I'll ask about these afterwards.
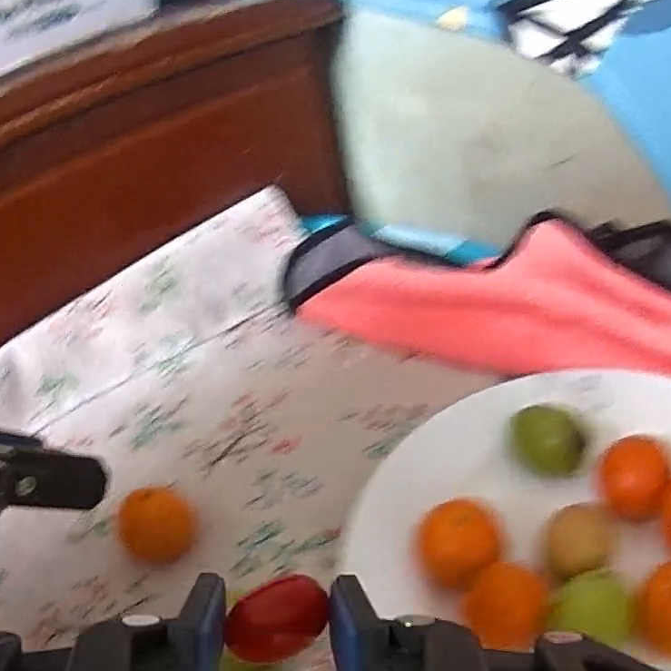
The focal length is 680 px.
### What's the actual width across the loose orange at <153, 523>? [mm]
34 millimeters

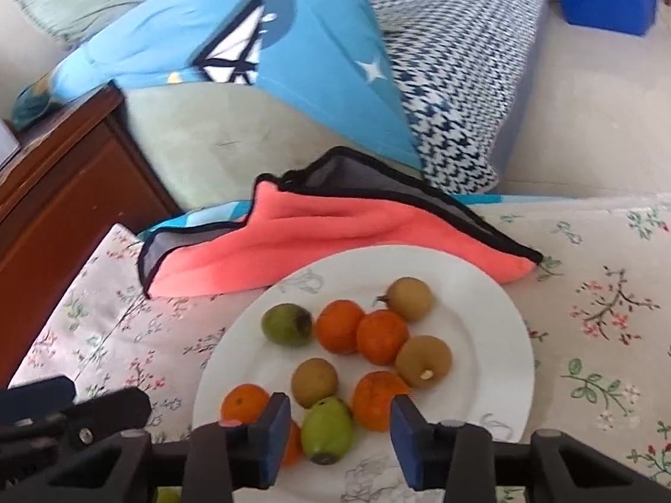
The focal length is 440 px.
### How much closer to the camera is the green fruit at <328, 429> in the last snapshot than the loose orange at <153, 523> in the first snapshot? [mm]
48 millimeters

